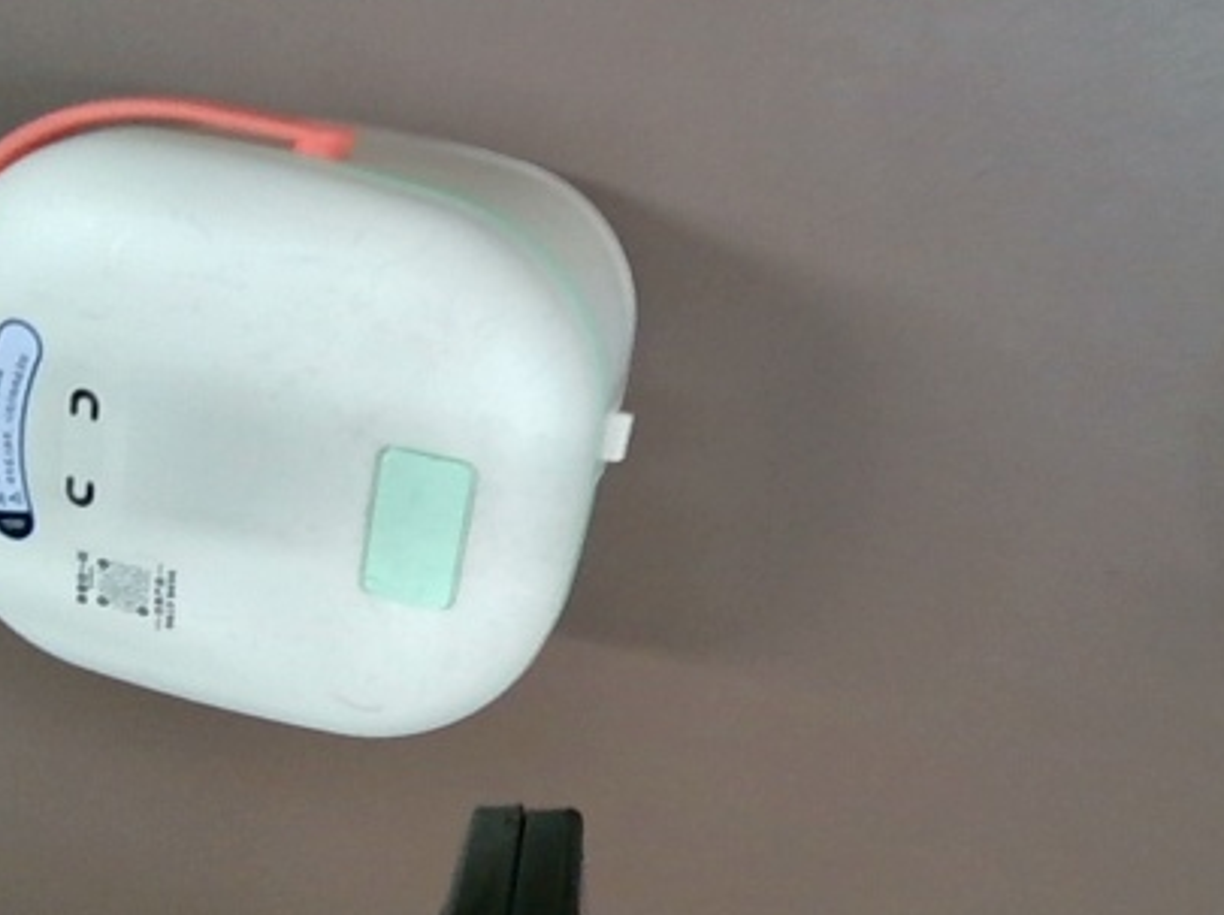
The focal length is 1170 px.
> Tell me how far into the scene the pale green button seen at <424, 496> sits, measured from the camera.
302 millimeters
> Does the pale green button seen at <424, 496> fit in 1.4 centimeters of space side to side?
No
